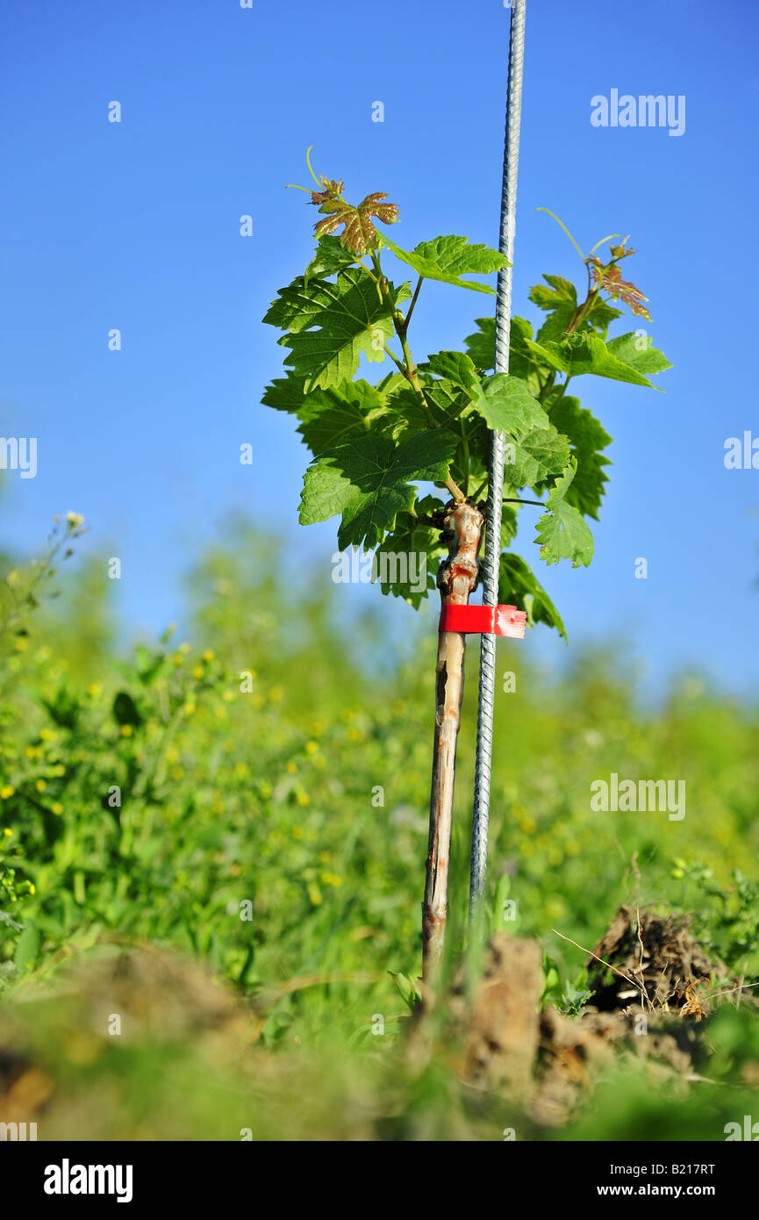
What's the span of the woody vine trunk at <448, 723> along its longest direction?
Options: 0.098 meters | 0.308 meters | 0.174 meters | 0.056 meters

0.308 meters

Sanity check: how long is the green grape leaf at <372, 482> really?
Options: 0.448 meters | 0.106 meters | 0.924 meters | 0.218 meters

0.106 meters

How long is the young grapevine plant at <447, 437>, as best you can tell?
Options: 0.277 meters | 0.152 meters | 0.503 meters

0.503 meters

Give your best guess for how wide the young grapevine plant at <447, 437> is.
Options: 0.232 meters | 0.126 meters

0.232 meters

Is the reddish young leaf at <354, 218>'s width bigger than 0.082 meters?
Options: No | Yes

No

